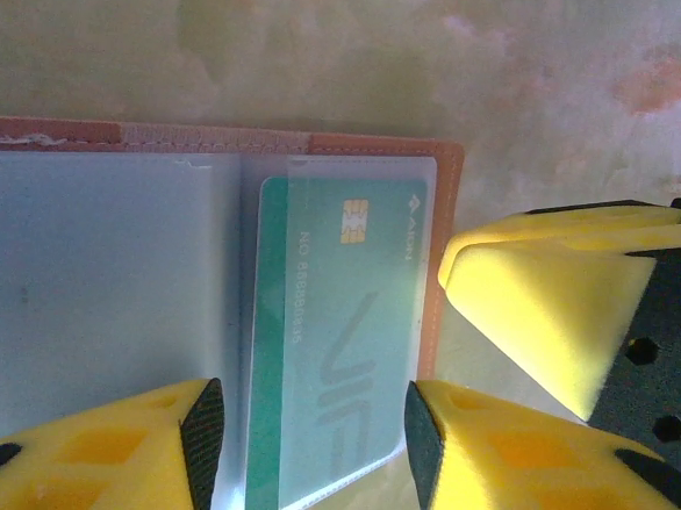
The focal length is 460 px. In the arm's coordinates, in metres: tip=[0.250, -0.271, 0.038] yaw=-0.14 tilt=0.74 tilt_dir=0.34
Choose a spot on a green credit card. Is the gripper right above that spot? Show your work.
Green credit card: pixel (332, 336)
Where the gripper would land: (277, 350)
Gap right in the image ≈ 0.017 m
Gap up in the image ≈ -0.002 m
Image right, in the arm's axes = (cos(yaw), sin(yaw)) = (cos(-0.14), sin(-0.14)) = (0.990, -0.140)
Image up, in the arm's axes = (-sin(yaw), cos(yaw)) = (0.140, 0.990)
Move = gap right × image right + gap up × image up = 0.017 × (0.990, -0.140) + (-0.002) × (0.140, 0.990) = (0.017, -0.004) m
Goal = tip + move = (0.250, -0.271) + (0.017, -0.004) = (0.267, -0.275) m
Length of the move = √(0.017² + (-0.004)²) = 0.017 m
Lined up (within 0.02 m)? 0.017 < 0.02, so yes
